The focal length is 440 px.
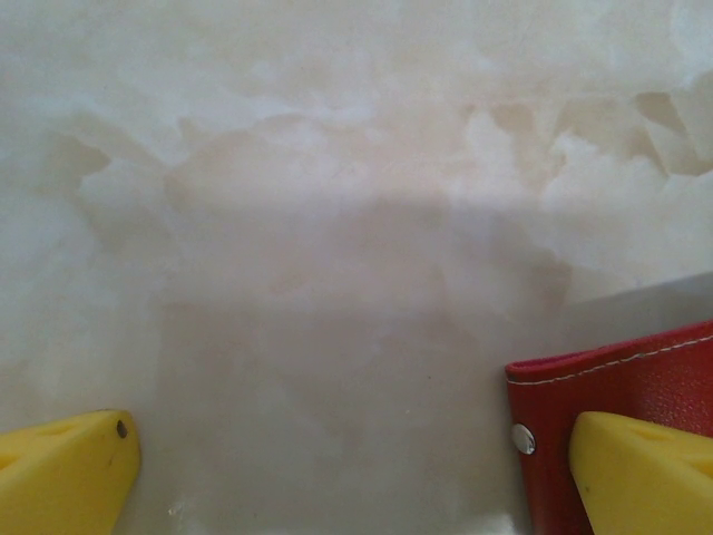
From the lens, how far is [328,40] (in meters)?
0.097

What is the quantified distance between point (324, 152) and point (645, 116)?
0.257 feet

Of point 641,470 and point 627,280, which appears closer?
point 641,470

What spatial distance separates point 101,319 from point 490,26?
10.9cm

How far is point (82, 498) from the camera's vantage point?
0.253 ft

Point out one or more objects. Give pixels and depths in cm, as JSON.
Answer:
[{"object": "small metal stud", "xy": [521, 438], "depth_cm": 9.7}]

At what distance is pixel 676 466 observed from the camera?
67 millimetres

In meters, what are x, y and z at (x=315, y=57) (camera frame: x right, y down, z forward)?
(-0.007, -0.047, 0.097)

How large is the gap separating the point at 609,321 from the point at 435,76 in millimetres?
71

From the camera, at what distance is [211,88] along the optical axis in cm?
9.4

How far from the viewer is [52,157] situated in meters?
0.091

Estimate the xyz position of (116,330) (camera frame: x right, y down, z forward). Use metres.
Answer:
(-0.050, 0.013, 0.093)

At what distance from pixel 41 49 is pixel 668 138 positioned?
14.4cm

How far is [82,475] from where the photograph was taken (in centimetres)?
7.7

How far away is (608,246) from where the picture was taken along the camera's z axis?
104mm

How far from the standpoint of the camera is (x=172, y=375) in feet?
0.310

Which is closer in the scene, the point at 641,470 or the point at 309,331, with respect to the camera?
the point at 641,470

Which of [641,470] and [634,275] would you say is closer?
[641,470]
